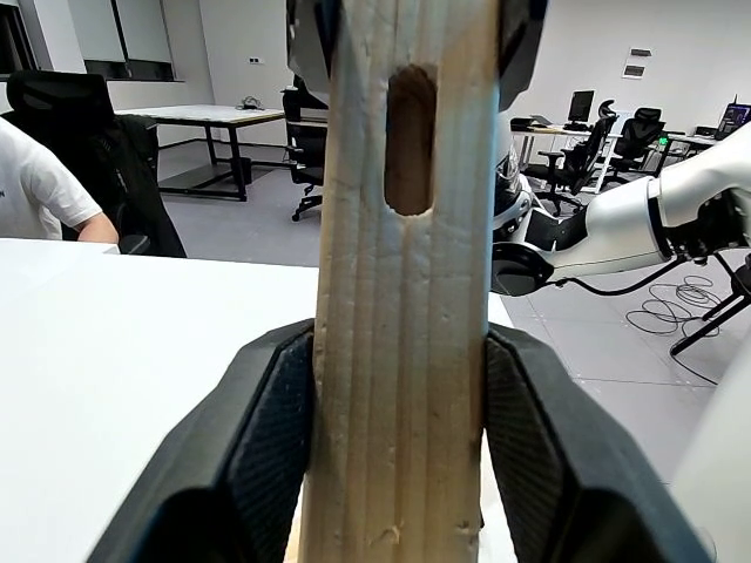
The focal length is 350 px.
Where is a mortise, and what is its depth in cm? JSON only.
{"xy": [411, 114], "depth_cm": 9.1}
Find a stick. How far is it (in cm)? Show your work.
Pixel: (392, 489)
Opposite edges: (320, 277), (487, 285)
Span in the image = √((487 − 320)² + (285 − 277)²) = 167 px
Actual span ≈ 3.9 cm
Depth = focal length × actual span ÷ span in the image = 350 × 3.9 ÷ 167 = 8.2 cm
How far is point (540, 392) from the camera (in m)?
0.06
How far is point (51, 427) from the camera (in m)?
0.36
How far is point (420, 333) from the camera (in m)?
0.08
